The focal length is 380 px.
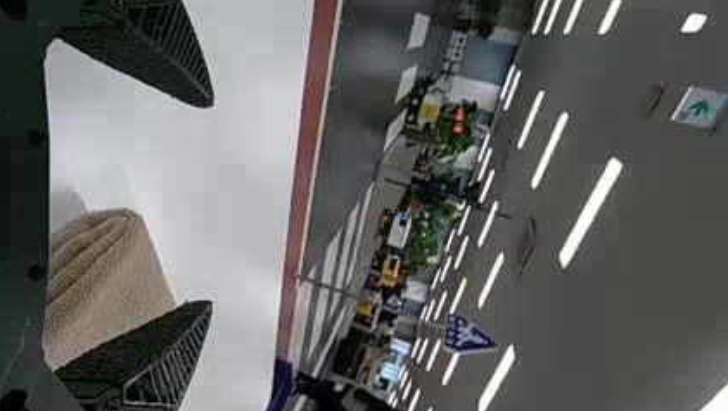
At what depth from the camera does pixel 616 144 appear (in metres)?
3.776

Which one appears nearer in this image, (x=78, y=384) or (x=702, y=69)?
(x=78, y=384)

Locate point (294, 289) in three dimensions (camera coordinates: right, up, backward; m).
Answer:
(-0.695, -0.844, -3.769)

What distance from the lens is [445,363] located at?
289.65 inches

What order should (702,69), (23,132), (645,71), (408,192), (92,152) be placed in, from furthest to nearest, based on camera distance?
(408,192)
(645,71)
(702,69)
(92,152)
(23,132)

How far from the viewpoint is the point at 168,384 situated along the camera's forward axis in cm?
14.0

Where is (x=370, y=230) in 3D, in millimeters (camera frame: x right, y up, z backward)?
(130, -468, -7033)

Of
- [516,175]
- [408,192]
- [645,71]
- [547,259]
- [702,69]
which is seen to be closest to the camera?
[702,69]

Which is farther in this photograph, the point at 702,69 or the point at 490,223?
the point at 490,223

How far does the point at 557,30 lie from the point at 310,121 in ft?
21.359

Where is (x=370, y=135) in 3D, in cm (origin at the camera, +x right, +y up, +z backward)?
(9.4, 94.7, -506.3)

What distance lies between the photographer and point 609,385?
2.839 meters

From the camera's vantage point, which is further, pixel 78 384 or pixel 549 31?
pixel 549 31

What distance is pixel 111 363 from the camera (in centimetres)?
12.6

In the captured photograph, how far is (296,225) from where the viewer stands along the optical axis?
335.0cm

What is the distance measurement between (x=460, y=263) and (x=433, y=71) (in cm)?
422.4

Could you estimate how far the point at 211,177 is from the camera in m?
0.378

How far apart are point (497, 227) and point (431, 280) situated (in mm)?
1945

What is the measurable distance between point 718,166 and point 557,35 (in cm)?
571.7

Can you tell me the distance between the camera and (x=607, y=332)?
3.028 meters

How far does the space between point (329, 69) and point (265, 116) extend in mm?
2799

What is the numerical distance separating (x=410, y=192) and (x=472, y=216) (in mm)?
1449

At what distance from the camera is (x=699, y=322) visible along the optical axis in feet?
7.352
